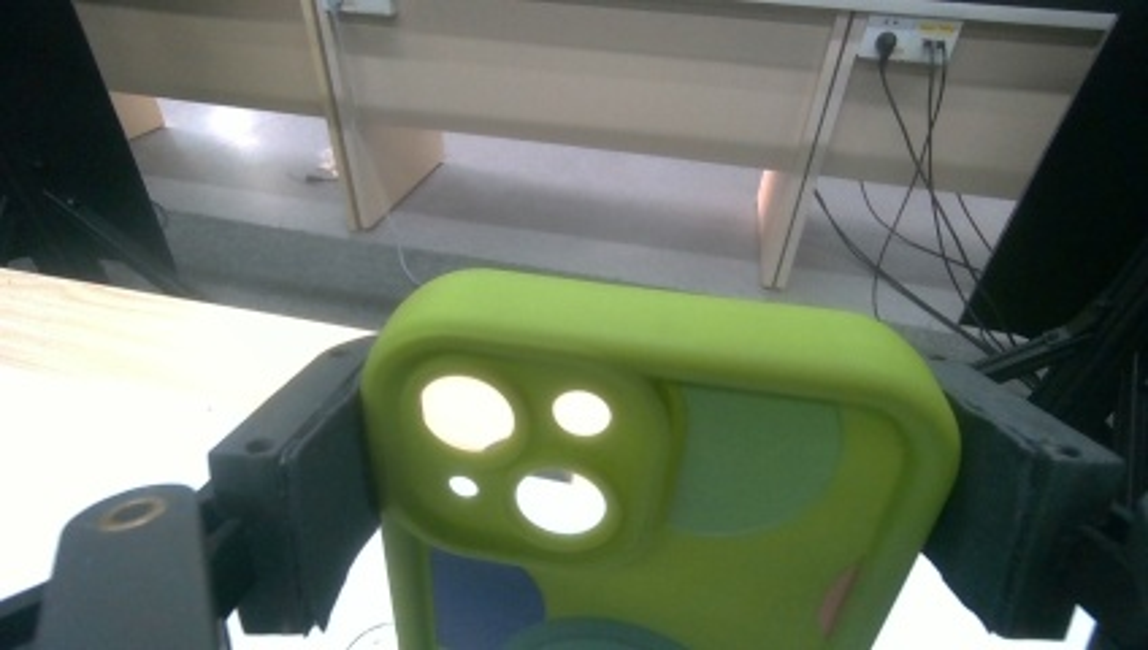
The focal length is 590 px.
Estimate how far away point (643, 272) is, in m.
1.63
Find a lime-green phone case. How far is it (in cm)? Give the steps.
Location: (664, 456)
Endpoints: (372, 460), (957, 460)
Span in the image = 957 - 372 = 585 px
Physical span: about 7.7 cm
Distance = focal length * physical span / span in the image = 590 * 7.7 / 585 = 7.8 cm
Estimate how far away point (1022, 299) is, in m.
1.10
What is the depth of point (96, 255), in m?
1.27
